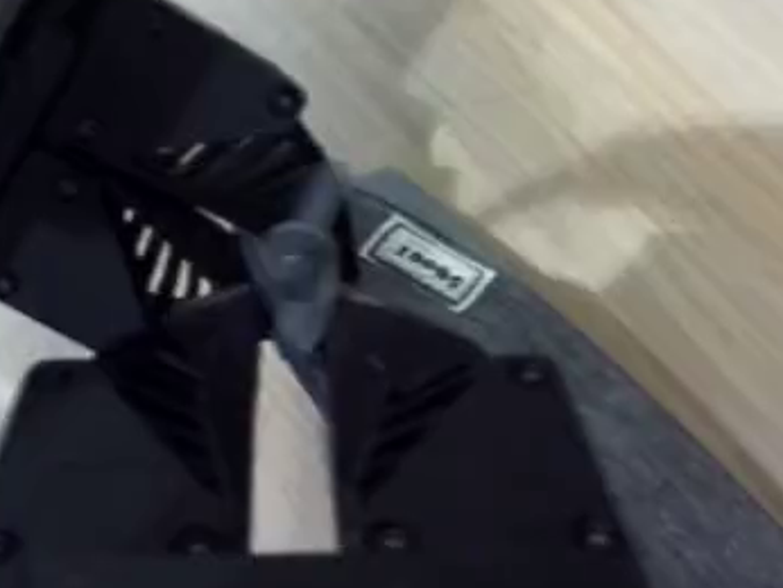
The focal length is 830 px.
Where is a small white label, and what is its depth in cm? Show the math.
Location: (399, 245)
Edge pixels: (376, 232), (479, 293)
Apparent span = √((479 - 376)² + (293 - 232)²) = 120 px
Real span ≈ 3.6 cm
Depth = focal length · real span / apparent span = 830 · 3.6 / 120 = 24.9 cm
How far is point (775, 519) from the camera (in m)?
0.23
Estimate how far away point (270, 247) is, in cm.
20.9
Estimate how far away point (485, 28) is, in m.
0.28
